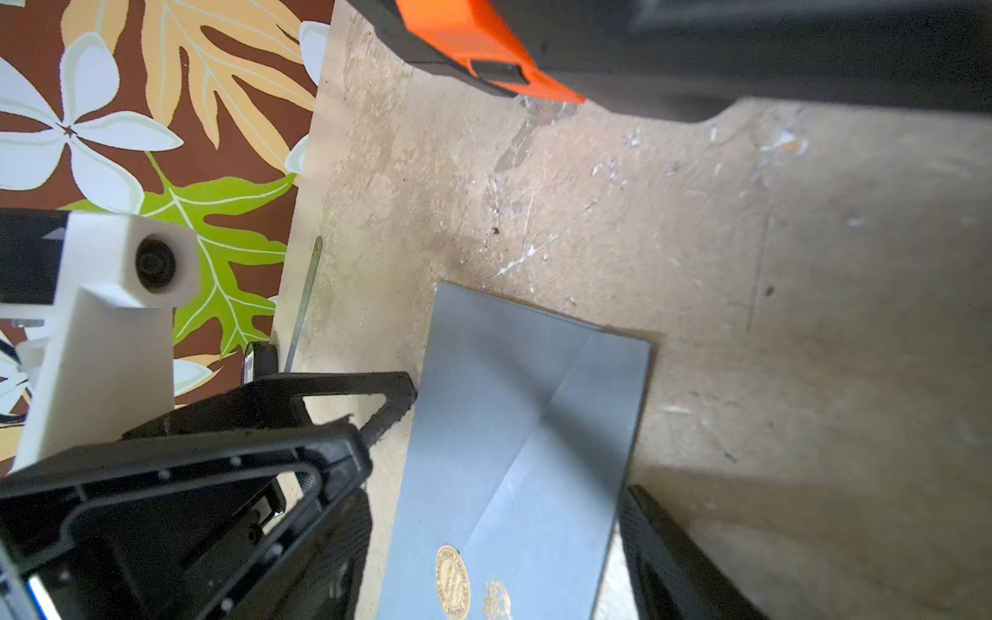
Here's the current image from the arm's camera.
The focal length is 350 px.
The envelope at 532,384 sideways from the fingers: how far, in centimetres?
right by 1.3 cm
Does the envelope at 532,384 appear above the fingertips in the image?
yes
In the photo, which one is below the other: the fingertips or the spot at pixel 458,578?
the spot at pixel 458,578
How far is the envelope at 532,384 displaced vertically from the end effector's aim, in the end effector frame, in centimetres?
up by 0.9 cm
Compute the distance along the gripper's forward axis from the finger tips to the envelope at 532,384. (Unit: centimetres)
about 3.8 cm
